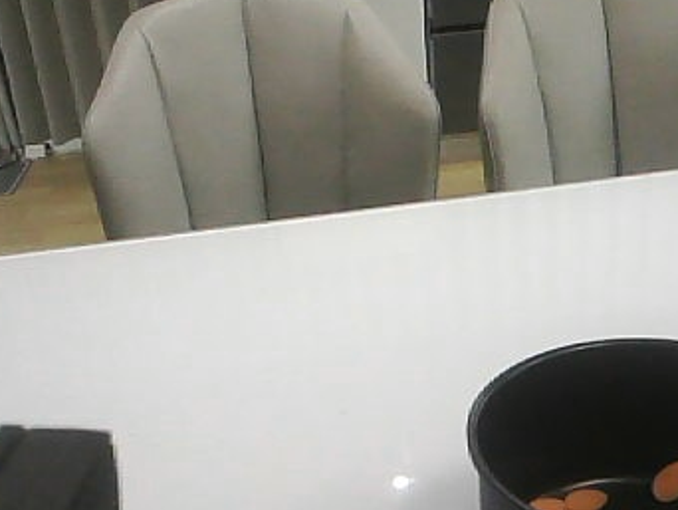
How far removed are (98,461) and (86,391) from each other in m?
0.611

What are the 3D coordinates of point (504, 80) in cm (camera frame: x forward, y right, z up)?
(136.2, 23.3, 24.6)

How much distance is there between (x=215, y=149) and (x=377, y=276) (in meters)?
0.658

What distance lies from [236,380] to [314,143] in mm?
793

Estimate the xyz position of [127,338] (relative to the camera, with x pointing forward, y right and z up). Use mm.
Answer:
(761, -161, -64)

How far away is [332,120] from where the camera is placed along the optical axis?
1.424 m

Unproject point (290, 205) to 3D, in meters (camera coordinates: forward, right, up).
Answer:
(1.465, -0.072, 0.074)

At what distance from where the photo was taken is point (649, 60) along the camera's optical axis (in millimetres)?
1443

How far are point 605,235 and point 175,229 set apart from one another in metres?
0.716

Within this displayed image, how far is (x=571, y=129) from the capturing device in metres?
1.442

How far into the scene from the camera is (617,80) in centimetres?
146.0

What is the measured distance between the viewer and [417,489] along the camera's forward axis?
1.791ft

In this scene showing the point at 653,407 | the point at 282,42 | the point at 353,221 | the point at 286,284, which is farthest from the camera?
the point at 282,42

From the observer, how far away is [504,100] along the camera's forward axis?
4.436ft

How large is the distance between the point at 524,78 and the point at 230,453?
3.055ft

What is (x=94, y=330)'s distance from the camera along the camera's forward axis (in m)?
0.777

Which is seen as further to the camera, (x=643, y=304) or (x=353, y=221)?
(x=353, y=221)

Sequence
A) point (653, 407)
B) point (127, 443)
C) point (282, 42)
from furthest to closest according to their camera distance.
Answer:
point (282, 42), point (127, 443), point (653, 407)

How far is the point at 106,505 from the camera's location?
106mm

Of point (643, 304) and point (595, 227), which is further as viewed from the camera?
point (595, 227)

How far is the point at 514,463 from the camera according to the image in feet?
1.626

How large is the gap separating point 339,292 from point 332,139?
65.6cm
